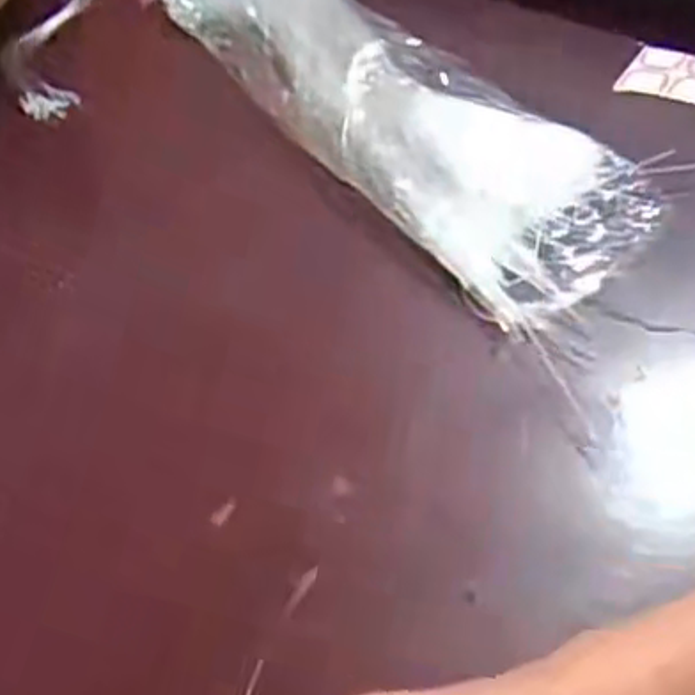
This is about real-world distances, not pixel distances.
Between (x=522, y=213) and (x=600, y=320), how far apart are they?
7.3cm

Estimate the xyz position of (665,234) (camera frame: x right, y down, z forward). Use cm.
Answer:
(18.3, -6.5, 59.3)

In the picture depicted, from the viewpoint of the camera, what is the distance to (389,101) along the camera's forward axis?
26.45 inches

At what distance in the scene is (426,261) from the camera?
59.1cm

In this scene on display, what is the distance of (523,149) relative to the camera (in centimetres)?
61.8

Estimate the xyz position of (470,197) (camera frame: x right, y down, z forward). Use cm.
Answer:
(7.1, -8.7, 60.0)

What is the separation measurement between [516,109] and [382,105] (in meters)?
0.09

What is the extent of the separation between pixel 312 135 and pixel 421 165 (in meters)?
0.09

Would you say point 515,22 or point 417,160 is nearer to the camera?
point 417,160

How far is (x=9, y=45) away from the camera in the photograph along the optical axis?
2.616 ft

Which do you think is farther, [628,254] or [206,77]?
[206,77]

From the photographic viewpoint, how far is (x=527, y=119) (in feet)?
2.10

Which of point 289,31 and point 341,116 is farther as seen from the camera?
point 289,31

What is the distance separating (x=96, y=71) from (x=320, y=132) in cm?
20.2

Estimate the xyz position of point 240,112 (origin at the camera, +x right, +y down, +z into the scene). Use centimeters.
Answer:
(-7.5, -16.6, 73.8)

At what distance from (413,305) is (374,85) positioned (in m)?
0.16

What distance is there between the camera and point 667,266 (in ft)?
1.94

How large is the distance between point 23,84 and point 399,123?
12.23 inches

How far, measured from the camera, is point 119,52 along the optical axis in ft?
2.57

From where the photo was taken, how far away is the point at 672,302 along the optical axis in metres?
0.60

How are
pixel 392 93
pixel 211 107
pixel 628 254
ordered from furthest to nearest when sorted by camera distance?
1. pixel 211 107
2. pixel 392 93
3. pixel 628 254

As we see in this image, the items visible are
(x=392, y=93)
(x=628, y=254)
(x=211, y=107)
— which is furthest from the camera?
(x=211, y=107)

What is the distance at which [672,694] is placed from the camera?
0.30 meters
